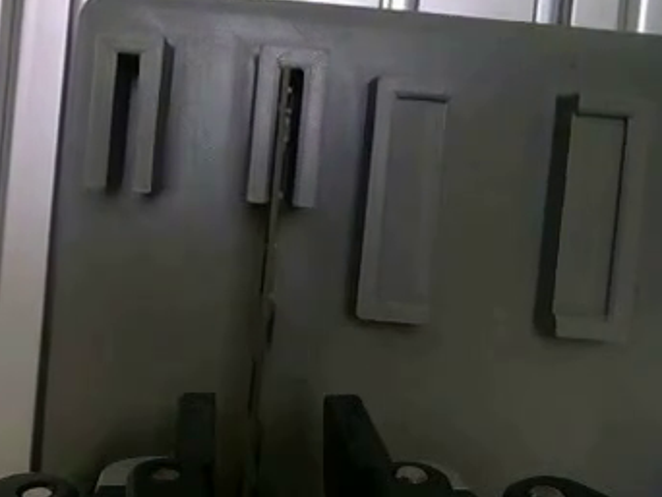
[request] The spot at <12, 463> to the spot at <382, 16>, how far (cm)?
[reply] About 14.9 centimeters, straight-line.
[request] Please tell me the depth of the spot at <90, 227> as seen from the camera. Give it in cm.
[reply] Its depth is about 18.4 centimeters.
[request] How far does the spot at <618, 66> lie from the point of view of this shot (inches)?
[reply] It's roughly 7.8 inches from the lens.
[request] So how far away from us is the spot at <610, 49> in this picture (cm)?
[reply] I'd estimate 19.6 centimeters.
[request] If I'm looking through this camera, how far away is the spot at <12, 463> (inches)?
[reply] Looks like 7.6 inches.
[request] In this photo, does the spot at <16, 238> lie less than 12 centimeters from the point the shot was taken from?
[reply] No
